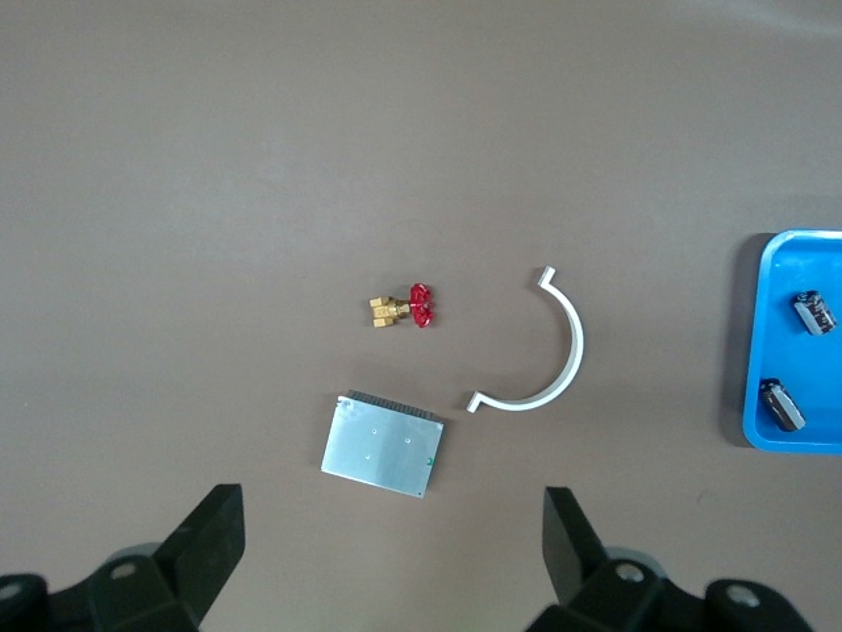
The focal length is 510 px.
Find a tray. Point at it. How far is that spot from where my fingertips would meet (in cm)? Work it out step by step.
Where the fingertips would meet: at (393, 514), depth ≈ 16.4 cm
Tray: at (803, 260), depth ≈ 60.5 cm
Ahead = object depth - fingertip depth = 60.5 - 16.4 = 44.1 cm
Right of the fingertips ≈ 46.3 cm
Down from the fingertips ≈ -13.6 cm
Straight-line distance = sqrt(ahead^2 + right^2 + down^2) = sqrt(44.1^2 + 46.3^2 + (-13.6)^2) = 65.4 cm
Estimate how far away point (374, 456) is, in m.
0.616
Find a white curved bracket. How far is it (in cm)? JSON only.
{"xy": [542, 398], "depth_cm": 61.6}
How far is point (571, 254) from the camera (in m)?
0.618
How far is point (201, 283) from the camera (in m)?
0.639
